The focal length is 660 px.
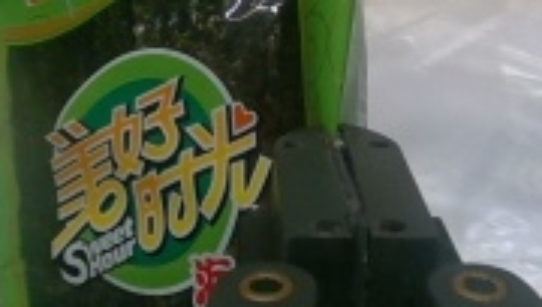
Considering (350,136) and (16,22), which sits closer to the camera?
(350,136)

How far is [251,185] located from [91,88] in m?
0.045

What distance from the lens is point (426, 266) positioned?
0.078 meters

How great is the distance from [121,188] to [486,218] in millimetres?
185

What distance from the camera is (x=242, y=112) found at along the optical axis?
0.114 meters

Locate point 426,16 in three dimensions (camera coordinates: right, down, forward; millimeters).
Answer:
(56, -49, 235)

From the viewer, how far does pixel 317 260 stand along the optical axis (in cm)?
7.8

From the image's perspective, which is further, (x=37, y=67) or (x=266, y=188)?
(x=37, y=67)

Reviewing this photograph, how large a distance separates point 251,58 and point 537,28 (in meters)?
0.163

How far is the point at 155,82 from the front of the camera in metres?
0.125

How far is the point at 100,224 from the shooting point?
5.30 inches

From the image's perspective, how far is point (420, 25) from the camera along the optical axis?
236mm

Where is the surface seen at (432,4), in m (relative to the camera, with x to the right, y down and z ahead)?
(0.058, -0.053, 0.233)

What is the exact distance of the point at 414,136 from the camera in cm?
28.8

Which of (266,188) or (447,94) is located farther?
(447,94)

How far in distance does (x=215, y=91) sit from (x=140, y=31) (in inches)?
0.88

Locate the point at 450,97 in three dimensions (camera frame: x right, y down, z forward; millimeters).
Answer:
(68, -21, 249)

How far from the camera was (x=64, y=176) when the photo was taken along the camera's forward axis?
0.142 m

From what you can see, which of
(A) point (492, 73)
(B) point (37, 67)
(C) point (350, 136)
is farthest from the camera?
(A) point (492, 73)

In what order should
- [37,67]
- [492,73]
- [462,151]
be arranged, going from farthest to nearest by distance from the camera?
[462,151] > [492,73] > [37,67]

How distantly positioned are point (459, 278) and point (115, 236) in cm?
7.9

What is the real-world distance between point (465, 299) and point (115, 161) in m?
0.083

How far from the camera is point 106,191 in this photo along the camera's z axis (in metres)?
0.133
